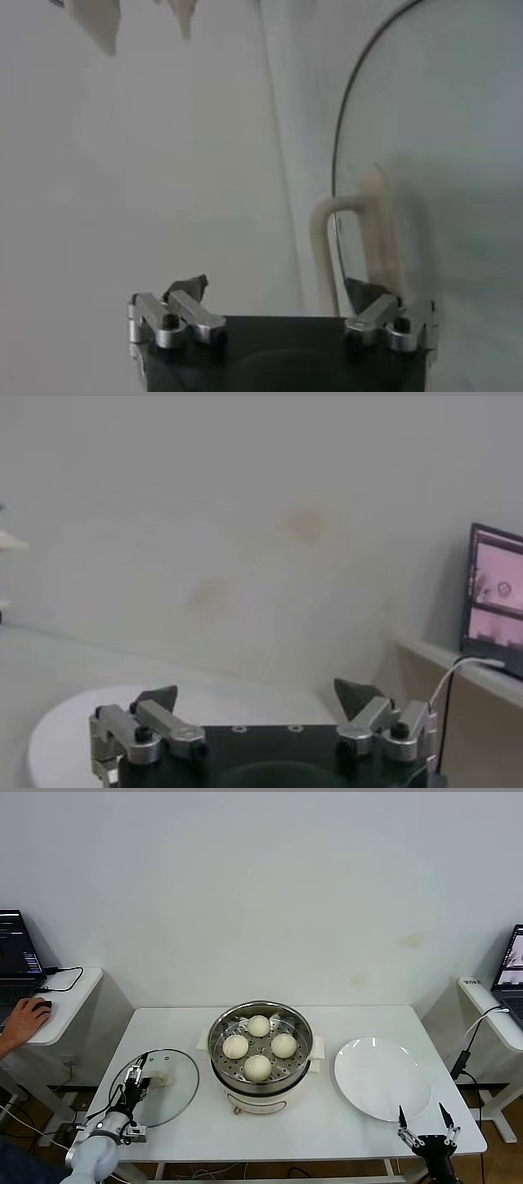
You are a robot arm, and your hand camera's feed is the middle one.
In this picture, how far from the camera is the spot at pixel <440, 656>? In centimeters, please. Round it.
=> 70cm
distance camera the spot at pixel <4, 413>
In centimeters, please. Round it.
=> 66cm
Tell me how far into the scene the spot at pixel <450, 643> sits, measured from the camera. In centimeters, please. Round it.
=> 85cm
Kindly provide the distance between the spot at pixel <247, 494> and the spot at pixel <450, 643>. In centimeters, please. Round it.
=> 53cm
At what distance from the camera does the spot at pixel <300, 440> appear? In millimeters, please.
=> 736mm
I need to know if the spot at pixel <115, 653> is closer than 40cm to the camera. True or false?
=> false
